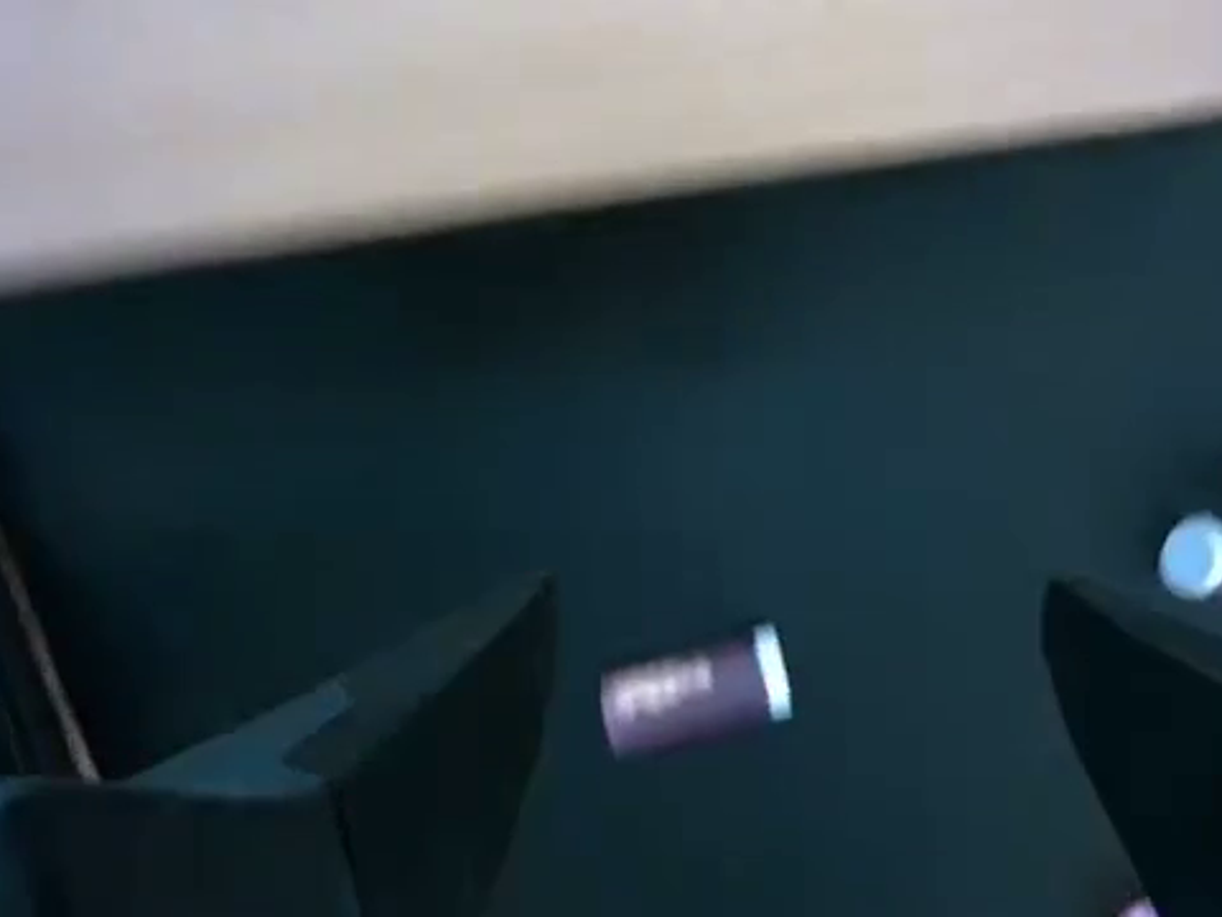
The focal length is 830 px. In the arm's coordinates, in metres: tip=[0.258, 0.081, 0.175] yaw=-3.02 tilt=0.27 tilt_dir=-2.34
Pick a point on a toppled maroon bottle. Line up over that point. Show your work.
Toppled maroon bottle: pixel (698, 691)
Spot straight below the gripper: (653, 432)
Gap right in the picture ≈ 0.012 m
Gap up in the picture ≈ -0.088 m
Picture right, in the arm's axes = (cos(yaw), sin(yaw)) = (cos(-3.02), sin(-3.02)) = (-0.993, -0.121)
Picture up, in the arm's axes = (-sin(yaw), cos(yaw)) = (0.121, -0.993)
Move = gap right × picture right + gap up × picture up = 0.012 × (-0.993, -0.121) + (-0.088) × (0.121, -0.993) = (-0.023, 0.086) m
Goal = tip + move = (0.258, 0.081) + (-0.023, 0.086) = (0.235, 0.167) m
Distance to move = √((-0.023)² + 0.086²) = 0.089 m
Lined up to begin with (within 0.02 m)? 0.089 ≥ 0.02, so no
